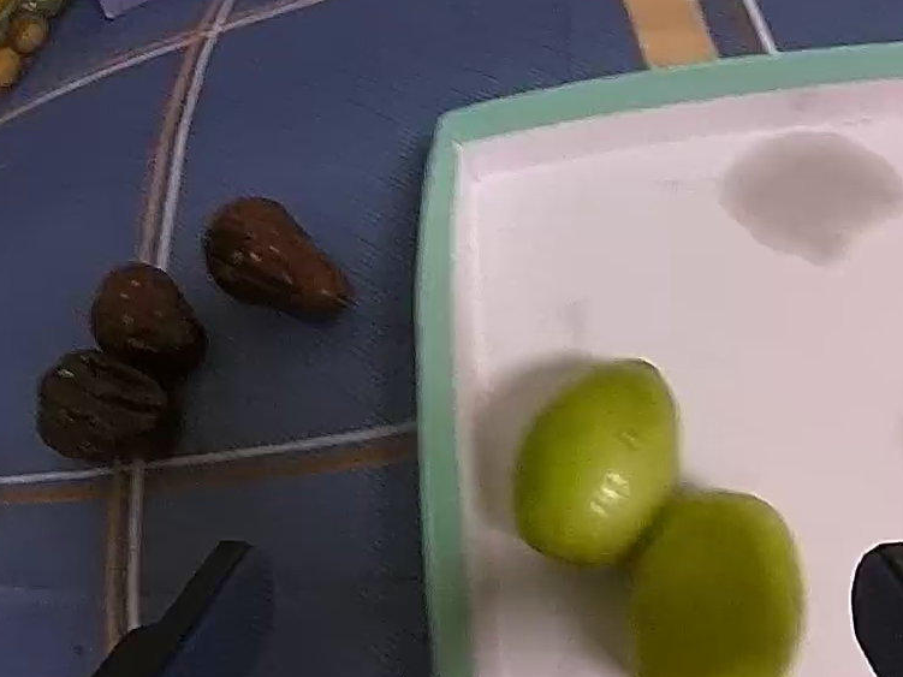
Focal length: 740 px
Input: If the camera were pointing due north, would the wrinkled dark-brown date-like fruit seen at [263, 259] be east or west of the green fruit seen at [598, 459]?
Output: west
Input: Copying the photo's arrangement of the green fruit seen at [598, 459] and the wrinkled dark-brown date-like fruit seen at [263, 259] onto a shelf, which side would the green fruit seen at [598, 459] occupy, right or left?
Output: right
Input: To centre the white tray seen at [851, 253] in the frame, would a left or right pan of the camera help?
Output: right
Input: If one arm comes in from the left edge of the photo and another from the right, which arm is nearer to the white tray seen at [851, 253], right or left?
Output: right
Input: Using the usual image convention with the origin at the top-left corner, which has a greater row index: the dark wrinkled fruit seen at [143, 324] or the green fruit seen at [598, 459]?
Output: the green fruit
